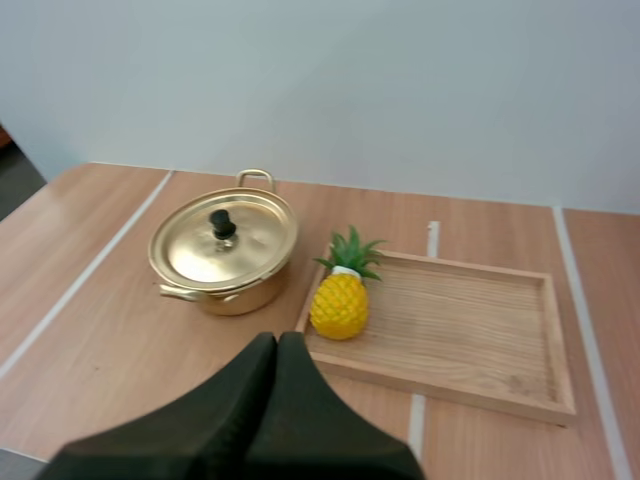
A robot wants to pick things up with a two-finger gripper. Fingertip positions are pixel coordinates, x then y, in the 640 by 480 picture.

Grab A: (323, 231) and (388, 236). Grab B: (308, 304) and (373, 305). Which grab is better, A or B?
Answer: B

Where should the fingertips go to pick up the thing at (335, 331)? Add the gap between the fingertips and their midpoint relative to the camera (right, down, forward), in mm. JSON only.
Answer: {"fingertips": [[309, 288], [381, 294]], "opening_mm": 80, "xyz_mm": [22, 53, 429]}

